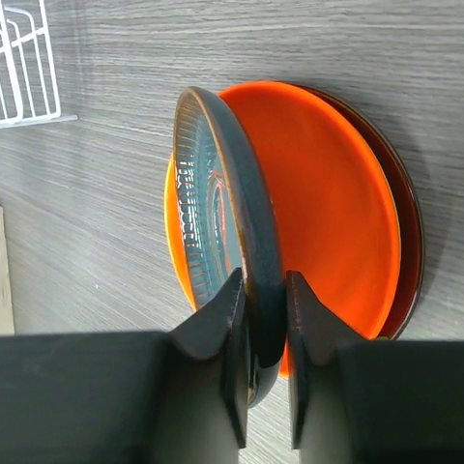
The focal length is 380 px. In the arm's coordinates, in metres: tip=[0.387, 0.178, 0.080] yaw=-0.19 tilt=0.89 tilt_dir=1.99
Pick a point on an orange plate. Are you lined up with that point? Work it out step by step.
Orange plate: pixel (337, 224)
Where the gripper would land if lowered straight down: (324, 255)
Gap right in the image: about 0.007 m
Gap up in the image: about 0.016 m
Image right, in the arm's axes = (cos(yaw), sin(yaw)) = (cos(-0.19), sin(-0.19)) = (0.982, -0.189)
Image up, in the arm's axes = (-sin(yaw), cos(yaw)) = (0.189, 0.982)
Move = gap right * image right + gap up * image up = 0.007 * (0.982, -0.189) + 0.016 * (0.189, 0.982) = (0.010, 0.014) m
New position = tip + move = (0.387, 0.178) + (0.010, 0.014) = (0.397, 0.192) m
Length of the move = sqrt(0.010^2 + 0.014^2) = 0.017 m
Lined up (within 0.02 m)? 0.017 < 0.02, so yes
